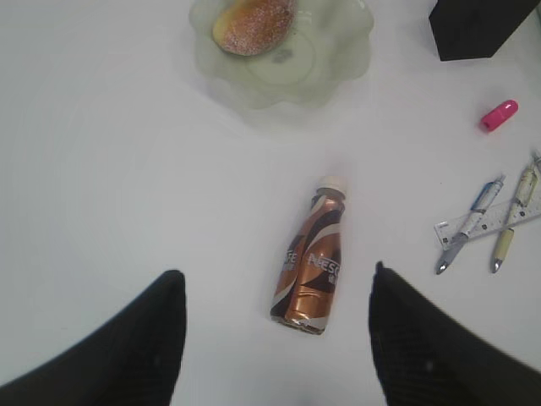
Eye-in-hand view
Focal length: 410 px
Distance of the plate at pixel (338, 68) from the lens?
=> 51 cm
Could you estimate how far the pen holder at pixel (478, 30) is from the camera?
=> 50 cm
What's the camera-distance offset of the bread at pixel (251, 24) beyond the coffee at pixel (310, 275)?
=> 8 cm
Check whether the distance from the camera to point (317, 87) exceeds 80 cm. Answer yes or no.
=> No
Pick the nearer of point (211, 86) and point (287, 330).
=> Point (287, 330)
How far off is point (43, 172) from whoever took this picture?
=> 48 cm
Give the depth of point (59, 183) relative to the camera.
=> 48 cm
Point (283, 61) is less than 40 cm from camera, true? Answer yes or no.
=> No
